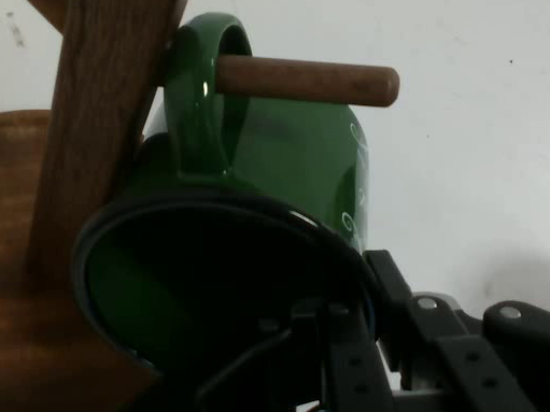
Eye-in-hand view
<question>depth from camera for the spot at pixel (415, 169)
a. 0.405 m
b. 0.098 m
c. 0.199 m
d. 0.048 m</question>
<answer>a</answer>
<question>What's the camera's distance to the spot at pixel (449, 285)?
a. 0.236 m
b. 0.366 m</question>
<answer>b</answer>
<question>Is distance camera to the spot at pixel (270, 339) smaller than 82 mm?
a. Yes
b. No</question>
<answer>b</answer>
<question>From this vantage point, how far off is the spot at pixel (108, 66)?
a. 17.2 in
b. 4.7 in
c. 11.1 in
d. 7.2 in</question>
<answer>d</answer>
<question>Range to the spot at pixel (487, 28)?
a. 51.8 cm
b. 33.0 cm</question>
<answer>a</answer>
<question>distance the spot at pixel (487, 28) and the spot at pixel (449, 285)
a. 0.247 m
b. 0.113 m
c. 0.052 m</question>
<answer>a</answer>
